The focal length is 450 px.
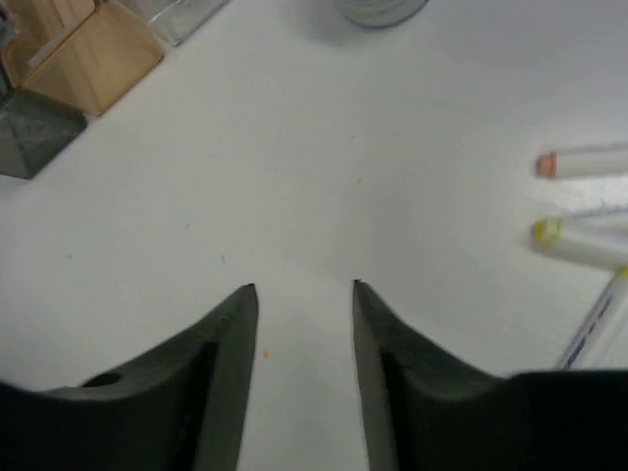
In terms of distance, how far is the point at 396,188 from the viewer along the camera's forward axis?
253 millimetres

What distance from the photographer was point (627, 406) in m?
0.032

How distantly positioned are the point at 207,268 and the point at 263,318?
2.02 inches

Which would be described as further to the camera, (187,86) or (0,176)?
(0,176)

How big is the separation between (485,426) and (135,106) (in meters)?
0.346

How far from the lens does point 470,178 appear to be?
239 mm

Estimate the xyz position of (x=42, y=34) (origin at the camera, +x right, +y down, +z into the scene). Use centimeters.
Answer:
(-20.8, -15.4, 34.6)

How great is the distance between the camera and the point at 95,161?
0.339 metres

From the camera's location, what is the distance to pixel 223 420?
0.317ft

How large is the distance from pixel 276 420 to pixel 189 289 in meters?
0.098

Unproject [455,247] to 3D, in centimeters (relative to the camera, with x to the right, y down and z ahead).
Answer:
(7.5, 0.6, 23.8)

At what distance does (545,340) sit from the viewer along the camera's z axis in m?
0.217

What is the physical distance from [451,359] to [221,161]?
242 millimetres

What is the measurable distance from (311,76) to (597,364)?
0.725ft

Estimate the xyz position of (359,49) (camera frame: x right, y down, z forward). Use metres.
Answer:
(0.028, -0.113, 0.273)

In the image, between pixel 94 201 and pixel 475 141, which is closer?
pixel 475 141

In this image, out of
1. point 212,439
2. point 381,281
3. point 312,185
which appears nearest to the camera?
point 212,439

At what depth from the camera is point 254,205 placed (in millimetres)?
285

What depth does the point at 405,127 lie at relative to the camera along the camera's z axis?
0.256 metres

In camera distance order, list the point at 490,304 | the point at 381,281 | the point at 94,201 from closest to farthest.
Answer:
the point at 490,304
the point at 381,281
the point at 94,201

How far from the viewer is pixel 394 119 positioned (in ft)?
0.850

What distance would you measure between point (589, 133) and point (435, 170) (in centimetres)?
7.7

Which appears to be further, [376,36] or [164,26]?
[164,26]
